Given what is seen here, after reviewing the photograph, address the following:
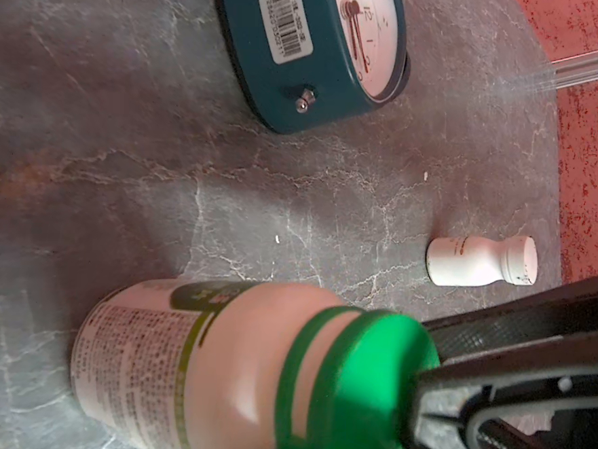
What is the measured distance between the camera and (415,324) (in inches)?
4.06

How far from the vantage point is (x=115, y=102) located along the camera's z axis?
17.1 cm

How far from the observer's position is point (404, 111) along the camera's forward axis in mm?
331

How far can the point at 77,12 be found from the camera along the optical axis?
16.3cm

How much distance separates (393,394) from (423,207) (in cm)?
26.4

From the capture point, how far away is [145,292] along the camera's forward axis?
15.3 cm

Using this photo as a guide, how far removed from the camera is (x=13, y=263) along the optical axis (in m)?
0.15

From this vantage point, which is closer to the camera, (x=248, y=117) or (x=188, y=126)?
(x=188, y=126)

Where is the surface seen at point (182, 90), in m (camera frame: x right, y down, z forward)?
(-0.046, -0.051, 0.192)

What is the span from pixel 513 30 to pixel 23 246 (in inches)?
22.89

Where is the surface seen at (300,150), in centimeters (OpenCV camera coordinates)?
(0.2, -3.7, 24.4)

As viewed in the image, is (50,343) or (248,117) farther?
(248,117)

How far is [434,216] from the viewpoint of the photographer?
14.07 inches

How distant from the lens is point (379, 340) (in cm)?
9.6

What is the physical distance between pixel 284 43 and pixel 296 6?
1.4 cm

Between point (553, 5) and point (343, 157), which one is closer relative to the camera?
point (343, 157)

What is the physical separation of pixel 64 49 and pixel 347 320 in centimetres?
12.9
